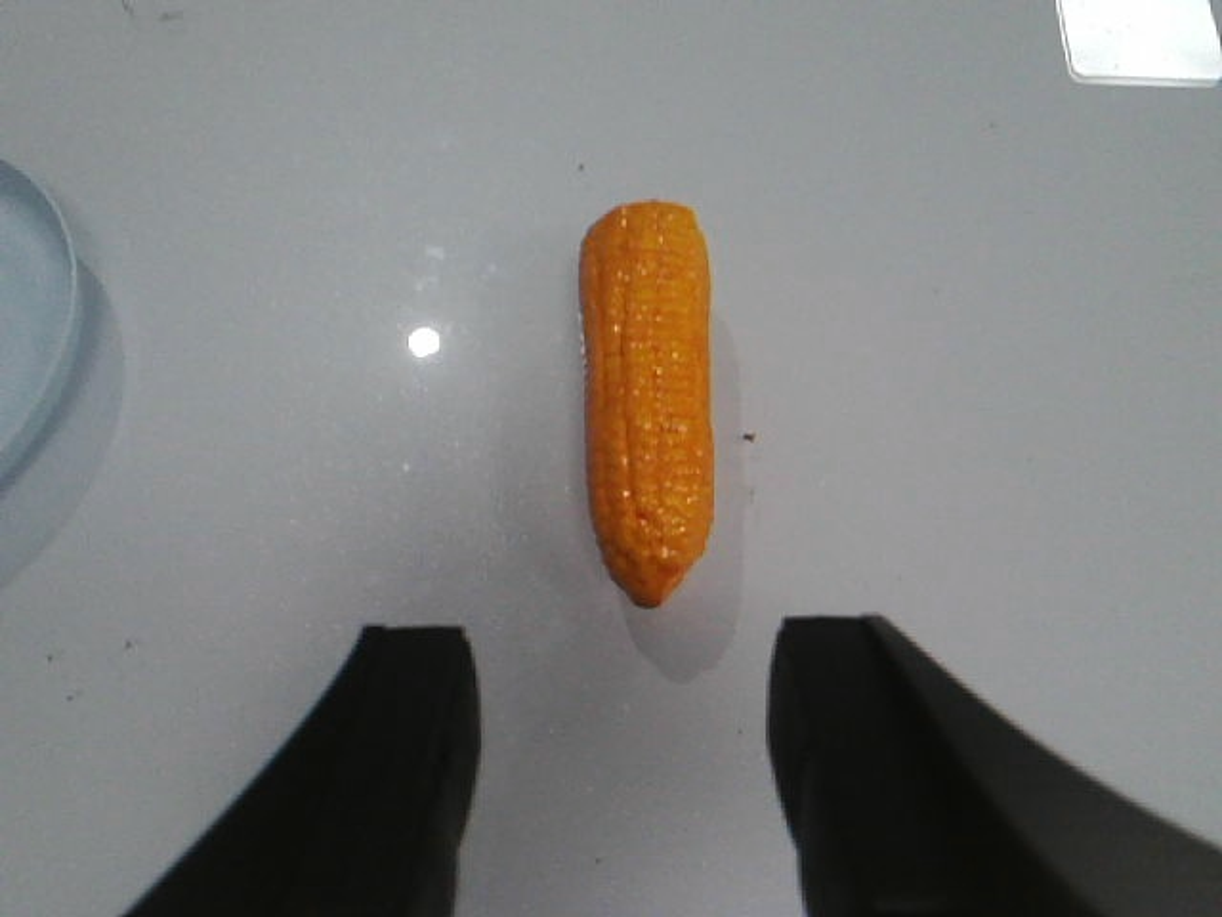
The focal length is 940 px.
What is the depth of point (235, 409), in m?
0.327
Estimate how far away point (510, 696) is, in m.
0.284
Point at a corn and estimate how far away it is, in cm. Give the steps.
Location: (642, 253)
Edge pixels: (643, 203), (652, 606)
Span in the image = √((652 - 643)² + (606 - 203)²) = 403 px
True span ≈ 13.0 cm
Depth = focal length · true span / span in the image = 940 · 13.0 / 403 = 30.3 cm
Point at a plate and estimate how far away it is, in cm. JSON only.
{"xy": [41, 310], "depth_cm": 34.6}
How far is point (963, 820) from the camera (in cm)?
8.0
